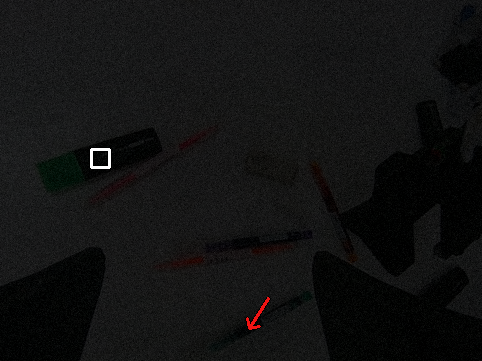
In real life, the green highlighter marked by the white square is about 10 cm long.
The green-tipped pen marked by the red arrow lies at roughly 33 cm from the camera.
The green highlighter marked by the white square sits 29 cm from the camera.
